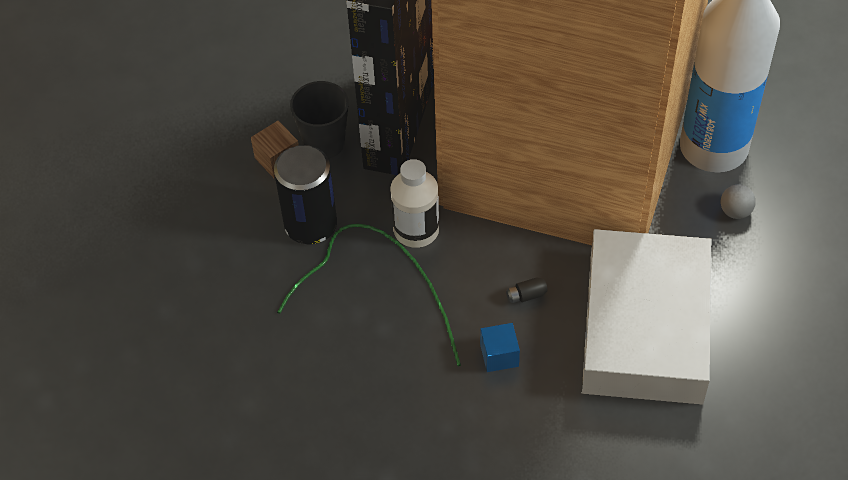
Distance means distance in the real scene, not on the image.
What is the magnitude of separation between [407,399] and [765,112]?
0.619 m

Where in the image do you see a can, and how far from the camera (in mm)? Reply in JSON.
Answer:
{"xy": [306, 194], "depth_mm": 1749}

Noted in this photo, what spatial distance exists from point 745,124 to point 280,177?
1.857 feet

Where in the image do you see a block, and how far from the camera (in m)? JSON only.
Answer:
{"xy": [272, 145], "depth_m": 1.874}

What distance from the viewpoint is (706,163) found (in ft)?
6.149

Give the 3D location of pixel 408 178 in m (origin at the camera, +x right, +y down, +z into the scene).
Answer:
(-0.018, -0.072, 1.741)

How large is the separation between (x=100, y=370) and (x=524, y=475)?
0.510 metres

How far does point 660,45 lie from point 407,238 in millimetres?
451

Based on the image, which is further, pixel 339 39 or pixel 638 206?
pixel 339 39

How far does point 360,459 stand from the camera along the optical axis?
1.674 metres

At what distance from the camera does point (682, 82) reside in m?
1.750

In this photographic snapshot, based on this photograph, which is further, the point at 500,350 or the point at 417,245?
the point at 417,245

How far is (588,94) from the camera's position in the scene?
1.601m

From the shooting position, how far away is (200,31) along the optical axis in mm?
2042

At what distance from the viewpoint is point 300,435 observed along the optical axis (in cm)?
169.3

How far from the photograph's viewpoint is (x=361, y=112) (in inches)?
71.10

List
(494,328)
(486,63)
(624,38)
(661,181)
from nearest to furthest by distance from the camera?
(624,38) < (486,63) < (494,328) < (661,181)

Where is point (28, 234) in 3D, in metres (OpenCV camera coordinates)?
(-0.492, -0.007, 1.860)

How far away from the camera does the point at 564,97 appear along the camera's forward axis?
161.7 cm
